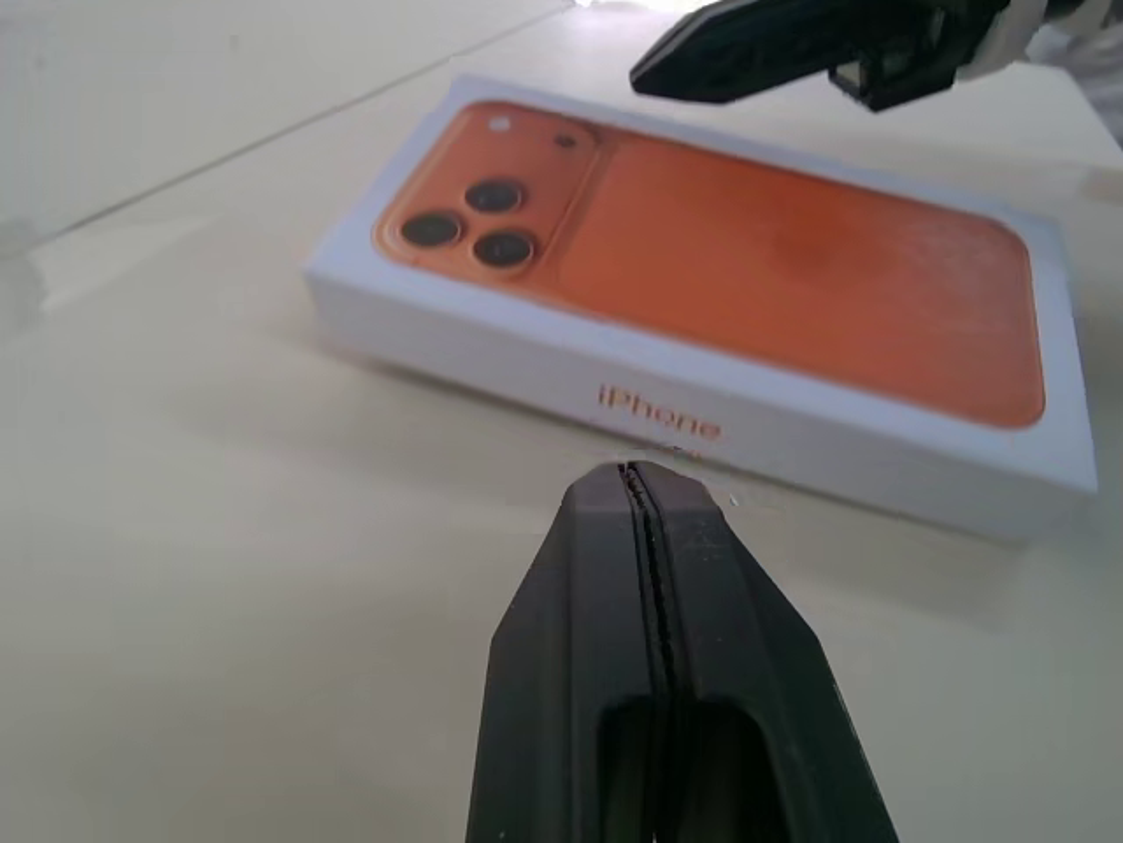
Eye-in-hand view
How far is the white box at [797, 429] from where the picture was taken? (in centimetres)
Maybe 15.3 cm.

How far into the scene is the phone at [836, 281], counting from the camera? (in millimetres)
173 mm or so.

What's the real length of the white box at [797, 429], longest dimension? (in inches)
Estimated 7.2 in.

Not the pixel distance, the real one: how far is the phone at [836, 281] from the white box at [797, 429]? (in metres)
Roughly 0.046 m in a straight line.

